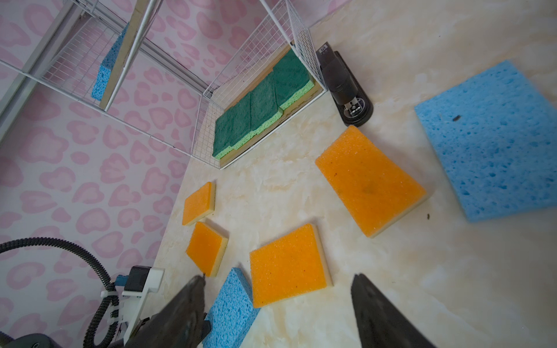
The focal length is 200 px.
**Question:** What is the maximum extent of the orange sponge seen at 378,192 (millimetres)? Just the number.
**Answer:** 115

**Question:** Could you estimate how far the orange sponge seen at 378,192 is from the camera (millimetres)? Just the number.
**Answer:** 205

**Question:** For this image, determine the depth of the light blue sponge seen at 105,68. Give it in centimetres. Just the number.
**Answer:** 28.5

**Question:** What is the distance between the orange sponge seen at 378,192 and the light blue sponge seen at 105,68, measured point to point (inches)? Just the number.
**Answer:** 15.8

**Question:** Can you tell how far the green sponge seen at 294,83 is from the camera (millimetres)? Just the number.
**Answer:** 342

